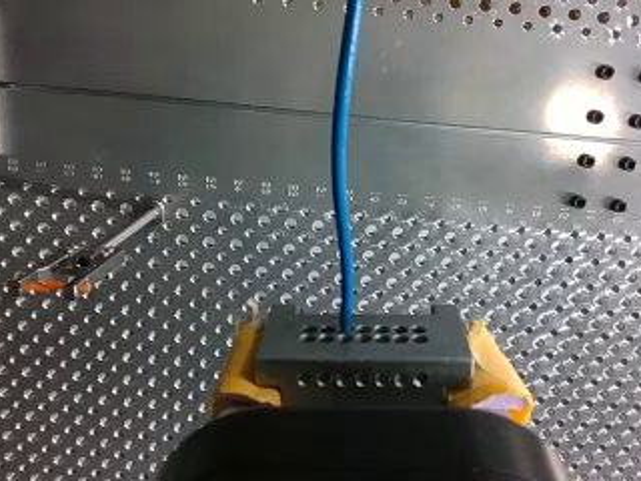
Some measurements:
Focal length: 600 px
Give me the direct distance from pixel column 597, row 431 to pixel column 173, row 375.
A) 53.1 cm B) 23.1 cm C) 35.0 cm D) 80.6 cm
C)
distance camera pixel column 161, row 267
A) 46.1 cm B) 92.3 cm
A)
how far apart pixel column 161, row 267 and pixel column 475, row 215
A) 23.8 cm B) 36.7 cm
A)
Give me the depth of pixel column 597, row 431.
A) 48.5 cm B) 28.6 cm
A)
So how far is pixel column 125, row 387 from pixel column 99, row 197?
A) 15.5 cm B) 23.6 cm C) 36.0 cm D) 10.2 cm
A)
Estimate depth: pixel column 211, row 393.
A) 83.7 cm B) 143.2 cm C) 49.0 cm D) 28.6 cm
C)
